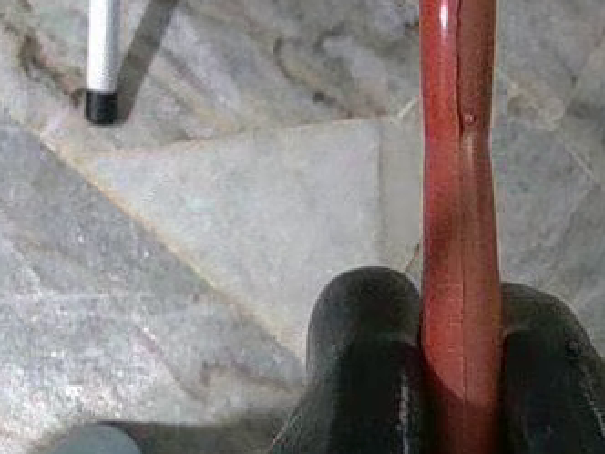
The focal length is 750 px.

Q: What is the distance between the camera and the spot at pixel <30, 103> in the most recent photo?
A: Around 70.1 cm
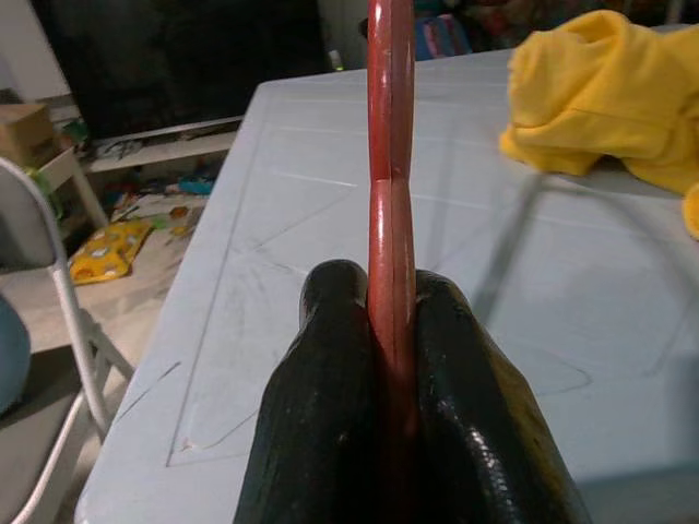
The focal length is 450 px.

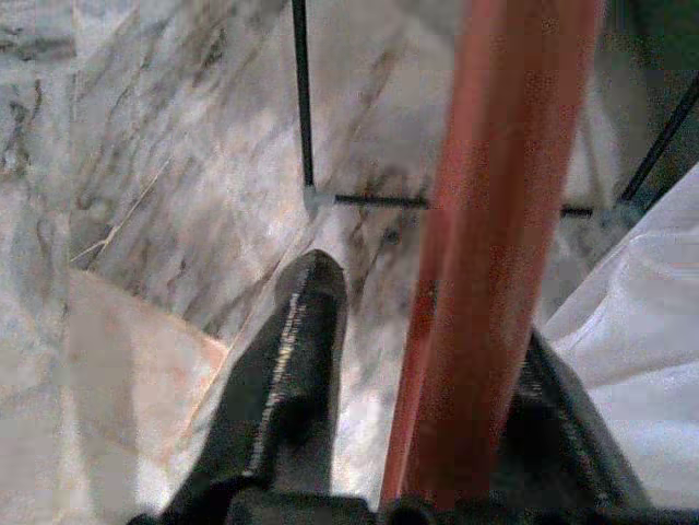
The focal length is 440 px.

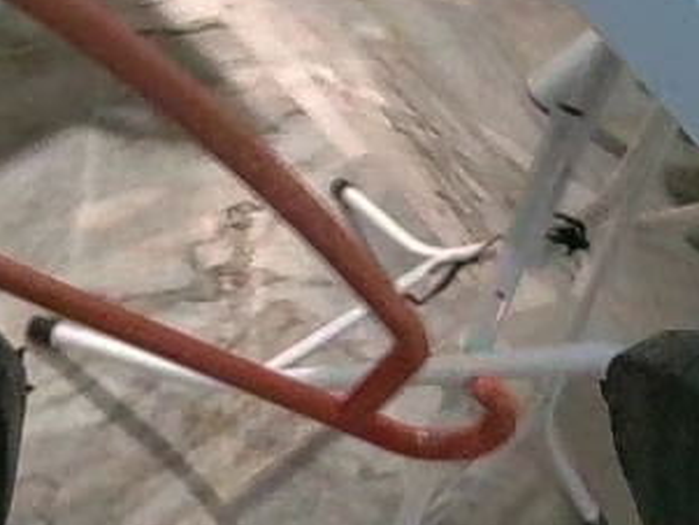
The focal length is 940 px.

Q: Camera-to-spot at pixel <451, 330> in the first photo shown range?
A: Around 7.0 cm
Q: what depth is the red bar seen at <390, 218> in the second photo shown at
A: Around 8.1 cm
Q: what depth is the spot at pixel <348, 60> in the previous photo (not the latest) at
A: Around 94.4 cm
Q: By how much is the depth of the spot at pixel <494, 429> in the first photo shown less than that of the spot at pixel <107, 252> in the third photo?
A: 74.2 cm
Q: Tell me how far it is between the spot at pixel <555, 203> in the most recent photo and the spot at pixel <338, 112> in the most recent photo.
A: Around 80.5 cm
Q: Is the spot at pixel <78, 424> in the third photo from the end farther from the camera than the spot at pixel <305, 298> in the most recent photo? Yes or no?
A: No
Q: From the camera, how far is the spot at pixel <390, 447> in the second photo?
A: Around 6.6 cm
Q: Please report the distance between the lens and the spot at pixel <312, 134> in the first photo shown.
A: Around 65.9 cm
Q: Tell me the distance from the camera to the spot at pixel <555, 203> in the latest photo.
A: Around 73.7 cm
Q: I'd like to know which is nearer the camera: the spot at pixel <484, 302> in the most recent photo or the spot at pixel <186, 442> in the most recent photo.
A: The spot at pixel <484, 302> in the most recent photo
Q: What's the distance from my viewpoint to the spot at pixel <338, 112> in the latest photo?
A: Around 150.0 cm
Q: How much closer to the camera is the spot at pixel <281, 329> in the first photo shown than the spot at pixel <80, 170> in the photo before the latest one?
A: 21.7 cm
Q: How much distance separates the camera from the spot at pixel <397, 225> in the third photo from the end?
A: Around 8.1 cm
